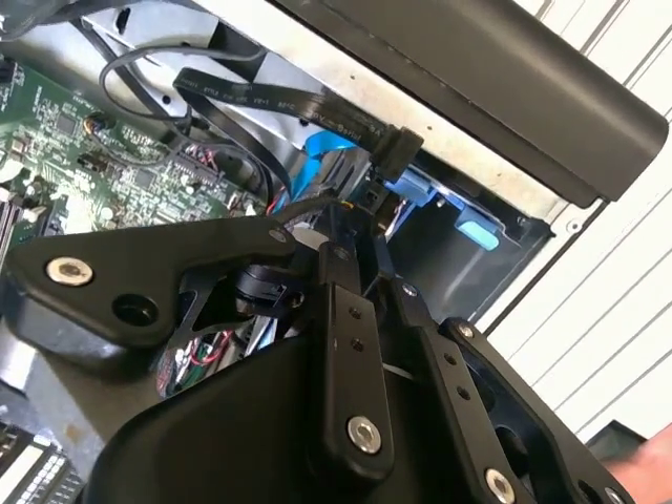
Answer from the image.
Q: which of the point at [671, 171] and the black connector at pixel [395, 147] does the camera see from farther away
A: The point at [671, 171]
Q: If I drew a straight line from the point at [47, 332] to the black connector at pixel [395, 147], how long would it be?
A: 8.4 cm
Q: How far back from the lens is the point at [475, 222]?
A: 15.0 cm
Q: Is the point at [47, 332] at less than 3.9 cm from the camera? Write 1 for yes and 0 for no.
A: 0
